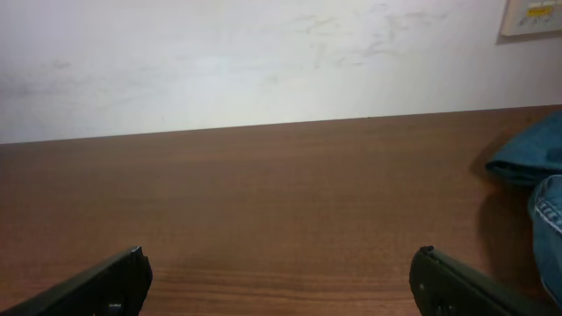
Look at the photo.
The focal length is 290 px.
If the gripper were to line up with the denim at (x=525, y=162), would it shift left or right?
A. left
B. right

B.

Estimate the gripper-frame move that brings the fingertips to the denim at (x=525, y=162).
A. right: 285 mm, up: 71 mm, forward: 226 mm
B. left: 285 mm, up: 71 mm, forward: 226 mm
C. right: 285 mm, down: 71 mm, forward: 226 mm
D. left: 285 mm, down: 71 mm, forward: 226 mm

C.

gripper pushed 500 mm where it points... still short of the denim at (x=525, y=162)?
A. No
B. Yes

A.

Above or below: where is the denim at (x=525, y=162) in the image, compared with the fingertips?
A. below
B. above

B.

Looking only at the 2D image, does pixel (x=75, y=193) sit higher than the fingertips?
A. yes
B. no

A.

